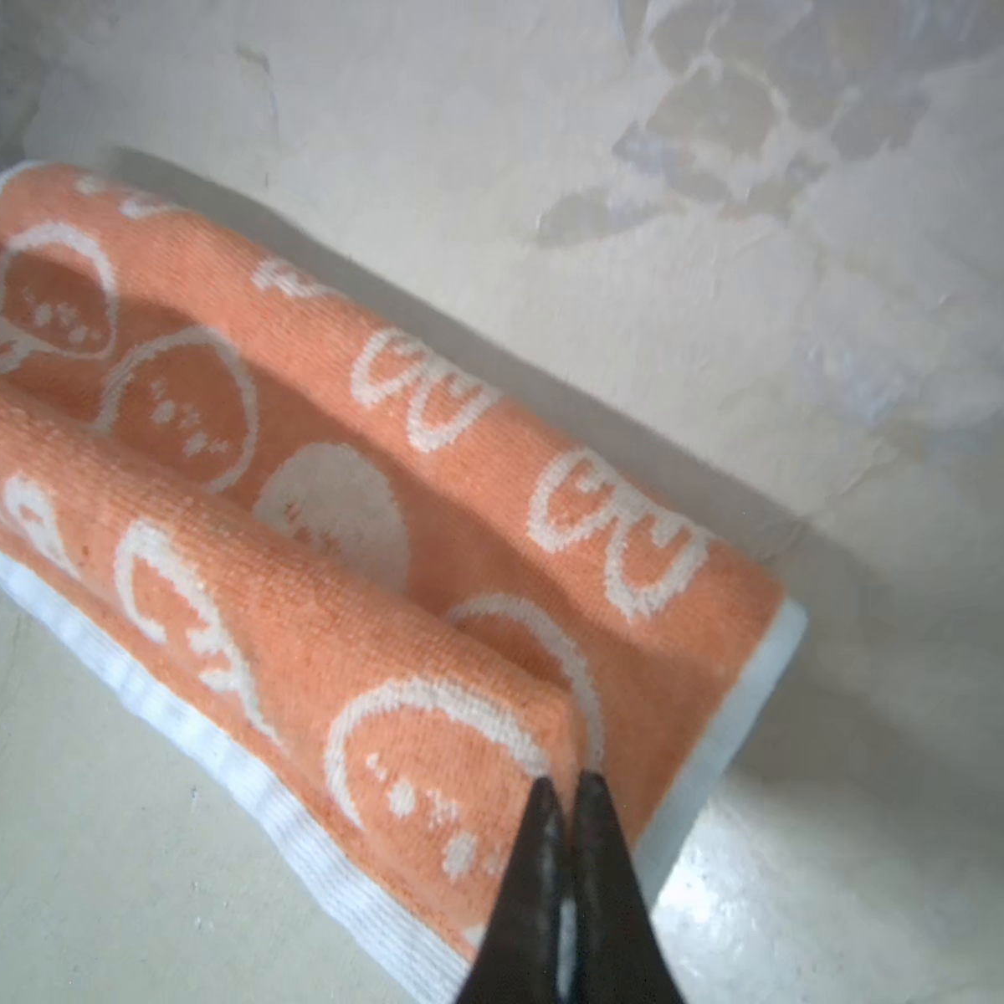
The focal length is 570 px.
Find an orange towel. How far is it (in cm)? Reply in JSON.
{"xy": [389, 601], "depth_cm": 11.2}
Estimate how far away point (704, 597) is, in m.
0.11
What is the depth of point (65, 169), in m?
0.18
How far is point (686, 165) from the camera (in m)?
0.14
